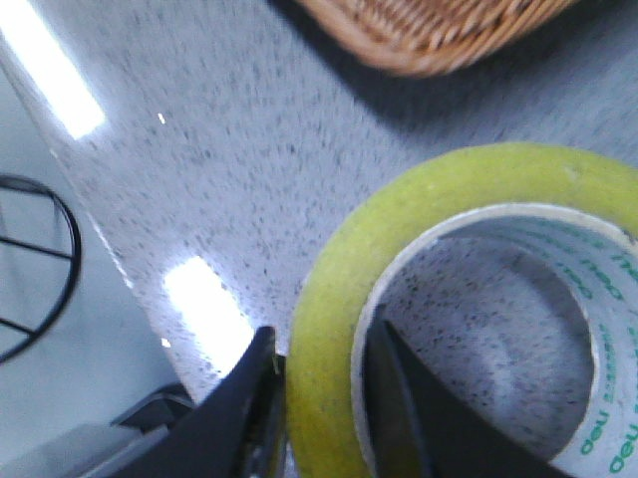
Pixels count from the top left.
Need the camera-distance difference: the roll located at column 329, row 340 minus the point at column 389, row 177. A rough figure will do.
-12 centimeters
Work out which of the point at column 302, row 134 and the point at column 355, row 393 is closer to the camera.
the point at column 355, row 393
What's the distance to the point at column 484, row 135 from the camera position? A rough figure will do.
23 centimeters
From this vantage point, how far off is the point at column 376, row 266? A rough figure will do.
11 centimeters
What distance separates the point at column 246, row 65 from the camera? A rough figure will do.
26 centimeters
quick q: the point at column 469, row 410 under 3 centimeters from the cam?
no
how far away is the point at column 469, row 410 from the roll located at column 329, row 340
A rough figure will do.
4 centimeters
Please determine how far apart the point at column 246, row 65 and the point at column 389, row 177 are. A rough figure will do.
10 centimeters
